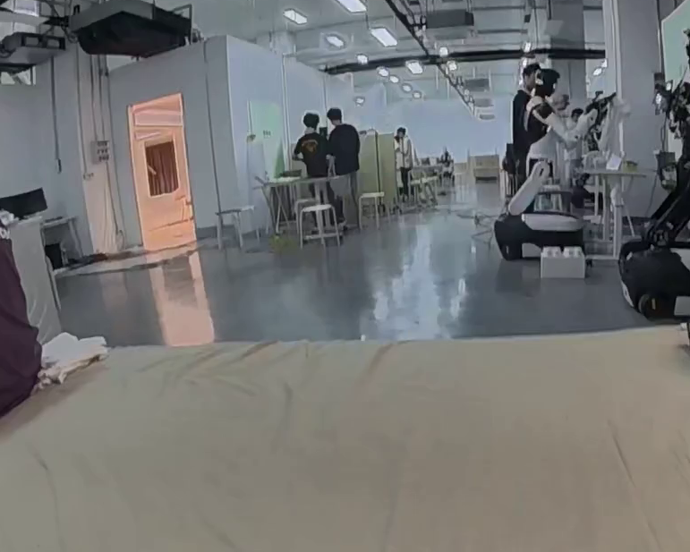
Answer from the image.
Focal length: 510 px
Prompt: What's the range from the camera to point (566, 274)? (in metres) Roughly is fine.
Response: 3.26

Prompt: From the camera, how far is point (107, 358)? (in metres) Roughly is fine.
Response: 1.18

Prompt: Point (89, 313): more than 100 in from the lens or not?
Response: Yep

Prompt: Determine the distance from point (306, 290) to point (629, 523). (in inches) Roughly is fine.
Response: 142

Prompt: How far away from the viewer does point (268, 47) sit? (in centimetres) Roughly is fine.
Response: 753

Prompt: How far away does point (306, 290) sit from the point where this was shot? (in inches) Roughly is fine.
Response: 156

